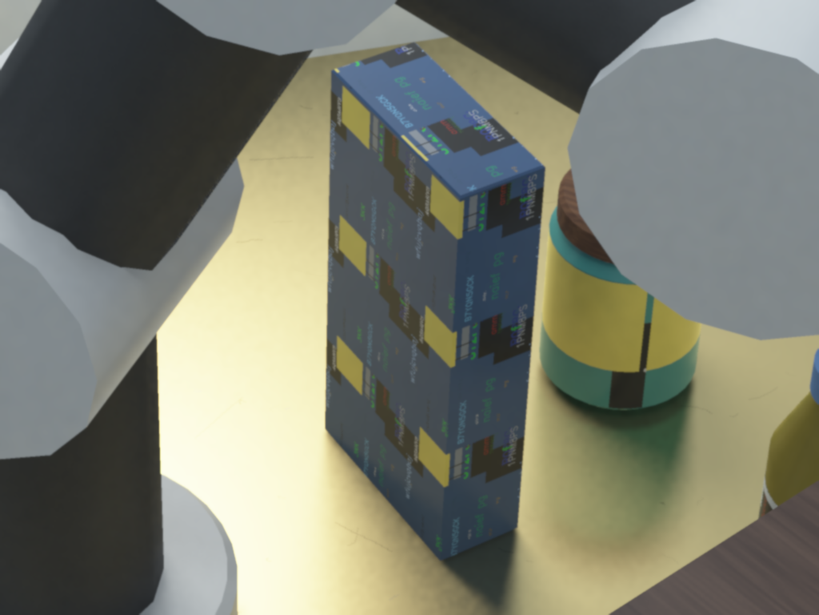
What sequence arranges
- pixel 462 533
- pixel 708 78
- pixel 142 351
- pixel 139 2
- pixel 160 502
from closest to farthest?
pixel 708 78 < pixel 139 2 < pixel 142 351 < pixel 160 502 < pixel 462 533

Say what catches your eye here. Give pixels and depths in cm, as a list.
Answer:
- box [429,295]: 114.0 cm

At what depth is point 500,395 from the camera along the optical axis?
3.842 ft

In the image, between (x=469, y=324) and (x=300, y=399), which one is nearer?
(x=469, y=324)

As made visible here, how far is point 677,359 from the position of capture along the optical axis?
1.269m

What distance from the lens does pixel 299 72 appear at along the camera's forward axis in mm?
1460

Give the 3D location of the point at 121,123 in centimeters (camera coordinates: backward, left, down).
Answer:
(-94.3, 9.0, -5.7)

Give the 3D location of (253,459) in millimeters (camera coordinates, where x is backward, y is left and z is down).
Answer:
(-1255, 65, 63)

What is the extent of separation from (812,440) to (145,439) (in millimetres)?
240

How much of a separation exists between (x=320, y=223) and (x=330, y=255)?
169mm

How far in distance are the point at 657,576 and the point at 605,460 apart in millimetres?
68

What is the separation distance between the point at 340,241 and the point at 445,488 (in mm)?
105

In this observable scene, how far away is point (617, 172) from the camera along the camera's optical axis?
881 millimetres

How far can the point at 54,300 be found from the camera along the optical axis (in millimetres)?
978

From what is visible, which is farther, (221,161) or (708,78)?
(221,161)

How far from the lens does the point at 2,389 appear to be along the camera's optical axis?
1015mm

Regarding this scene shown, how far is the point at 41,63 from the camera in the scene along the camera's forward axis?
956 mm

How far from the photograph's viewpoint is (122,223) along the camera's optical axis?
98.0 cm
